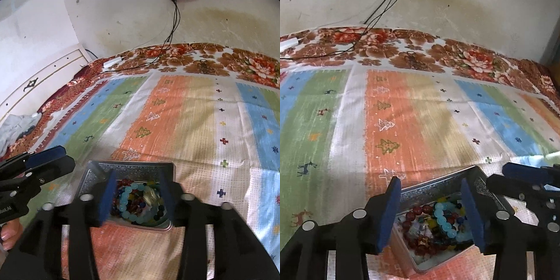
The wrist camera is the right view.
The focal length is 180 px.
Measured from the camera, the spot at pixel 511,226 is 64mm away.
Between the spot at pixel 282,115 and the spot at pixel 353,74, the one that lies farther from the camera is the spot at pixel 353,74.
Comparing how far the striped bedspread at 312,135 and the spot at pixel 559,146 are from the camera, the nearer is the striped bedspread at 312,135.
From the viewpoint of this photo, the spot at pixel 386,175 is 273mm away.
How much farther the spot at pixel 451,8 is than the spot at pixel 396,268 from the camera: 588mm.
